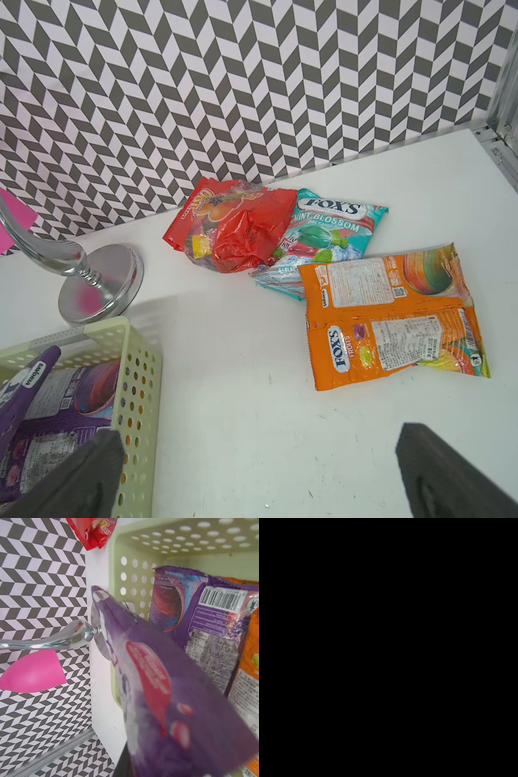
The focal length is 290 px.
[INFO] the teal bag at (330, 224) horizontal offset from tool tip: Right: 119 mm.
[INFO] forward distance from the gripper tips along the approach axis to the basket at (139, 345): 201 mm.
[INFO] the basket at (139, 345) L/R of the gripper: Left.
[INFO] end effector lateral offset to the red bag at (231, 228): Left: 12 mm.
